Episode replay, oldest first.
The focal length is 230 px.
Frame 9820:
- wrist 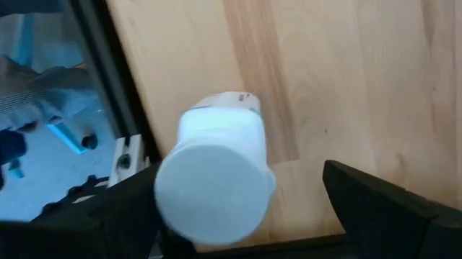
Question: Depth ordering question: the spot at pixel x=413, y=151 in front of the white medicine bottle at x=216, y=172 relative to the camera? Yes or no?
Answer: no

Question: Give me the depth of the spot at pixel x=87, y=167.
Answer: 1.115 metres

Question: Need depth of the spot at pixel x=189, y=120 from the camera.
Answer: 0.094 metres

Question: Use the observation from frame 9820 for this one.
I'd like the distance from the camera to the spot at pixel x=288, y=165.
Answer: 0.161 metres

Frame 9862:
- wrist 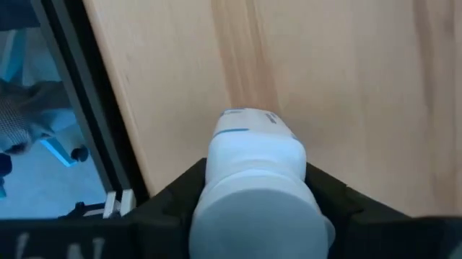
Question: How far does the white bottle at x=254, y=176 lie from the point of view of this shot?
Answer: 0.064 metres

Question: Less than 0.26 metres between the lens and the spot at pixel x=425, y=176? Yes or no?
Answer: yes

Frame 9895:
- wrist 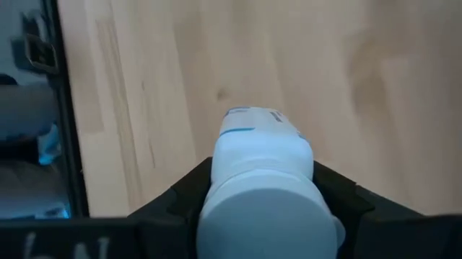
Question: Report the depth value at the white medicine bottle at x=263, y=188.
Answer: 0.060 metres

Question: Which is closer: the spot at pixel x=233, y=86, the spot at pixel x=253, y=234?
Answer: the spot at pixel x=253, y=234

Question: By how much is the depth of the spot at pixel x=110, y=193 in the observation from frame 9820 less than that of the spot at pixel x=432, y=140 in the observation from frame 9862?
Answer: 0.062 metres

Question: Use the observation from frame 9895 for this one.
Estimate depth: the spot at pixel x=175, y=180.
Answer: 0.353 metres

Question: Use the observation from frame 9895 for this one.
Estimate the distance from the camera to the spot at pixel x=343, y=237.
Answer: 0.066 metres

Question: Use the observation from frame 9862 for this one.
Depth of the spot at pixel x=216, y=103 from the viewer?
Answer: 0.140 metres

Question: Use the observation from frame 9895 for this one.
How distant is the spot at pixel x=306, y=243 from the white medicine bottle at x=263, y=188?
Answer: 0.019 metres

